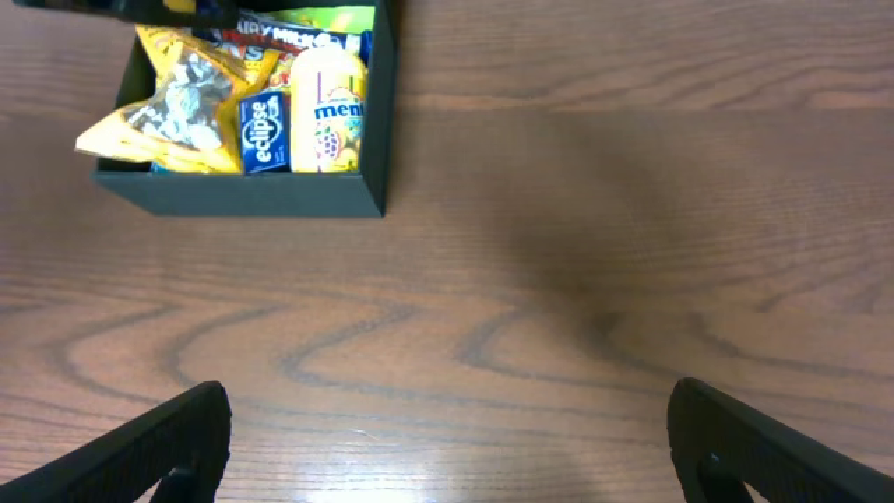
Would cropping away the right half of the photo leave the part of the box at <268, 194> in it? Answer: yes
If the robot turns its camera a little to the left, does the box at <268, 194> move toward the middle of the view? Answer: yes
